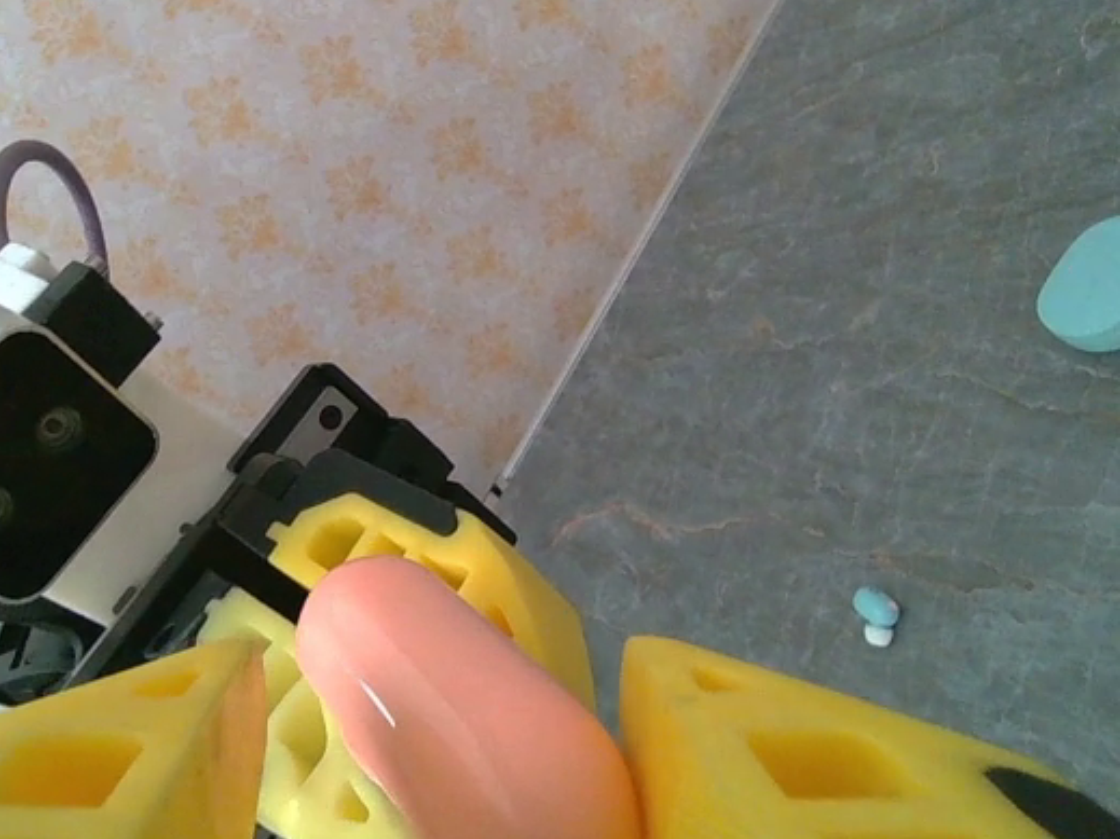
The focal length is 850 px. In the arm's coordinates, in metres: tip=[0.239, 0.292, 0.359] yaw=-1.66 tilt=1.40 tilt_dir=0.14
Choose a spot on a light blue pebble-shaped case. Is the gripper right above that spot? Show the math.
Light blue pebble-shaped case: pixel (1080, 298)
Spot straight below the gripper: (441, 678)
Gap right in the picture ≈ 0.053 m
Gap up in the picture ≈ 0.243 m
Picture right, in the arm's axes = (cos(yaw), sin(yaw)) = (cos(-1.66), sin(-1.66)) = (-0.089, -0.996)
Picture up, in the arm's axes = (-sin(yaw), cos(yaw)) = (0.996, -0.089)
Move = gap right × picture right + gap up × picture up = 0.053 × (-0.089, -0.996) + 0.243 × (0.996, -0.089) = (0.237, -0.074) m
Goal = tip + move = (0.239, 0.292) + (0.237, -0.074) = (0.476, 0.218) m
Distance to move = √(0.237² + (-0.074)²) = 0.248 m
Lined up (within 0.02 m)? 0.248 ≥ 0.02, so no
